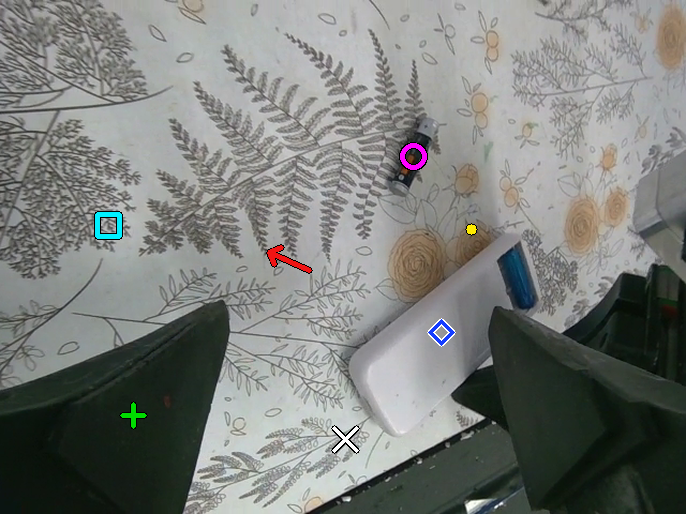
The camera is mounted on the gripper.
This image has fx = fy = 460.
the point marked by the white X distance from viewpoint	243 millimeters
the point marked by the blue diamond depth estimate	244 millimeters
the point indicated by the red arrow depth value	210 millimeters
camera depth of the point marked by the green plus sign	91 millimeters
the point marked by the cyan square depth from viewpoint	179 millimeters
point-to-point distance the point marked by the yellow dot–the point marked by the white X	137 millimeters
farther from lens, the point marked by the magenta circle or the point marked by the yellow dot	the point marked by the yellow dot
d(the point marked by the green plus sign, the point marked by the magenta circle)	178 millimeters
